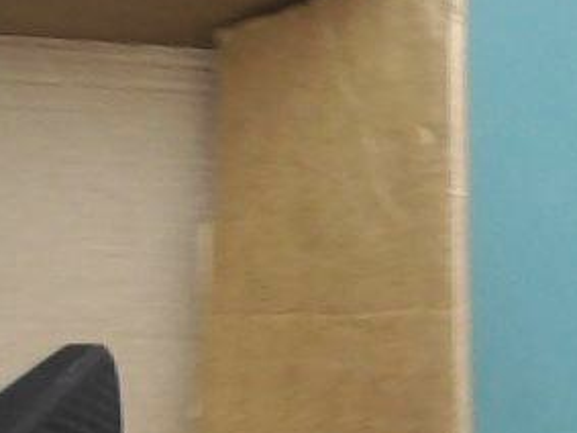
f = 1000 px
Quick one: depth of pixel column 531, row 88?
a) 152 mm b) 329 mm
b) 329 mm

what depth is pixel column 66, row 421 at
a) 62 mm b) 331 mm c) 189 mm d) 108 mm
d) 108 mm

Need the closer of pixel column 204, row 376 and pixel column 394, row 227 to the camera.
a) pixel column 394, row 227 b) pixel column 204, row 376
a) pixel column 394, row 227

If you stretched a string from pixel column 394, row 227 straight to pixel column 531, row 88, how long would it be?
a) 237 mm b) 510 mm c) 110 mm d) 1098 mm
c) 110 mm

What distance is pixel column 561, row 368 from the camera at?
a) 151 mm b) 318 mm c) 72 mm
b) 318 mm

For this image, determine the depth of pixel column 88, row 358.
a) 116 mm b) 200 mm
a) 116 mm

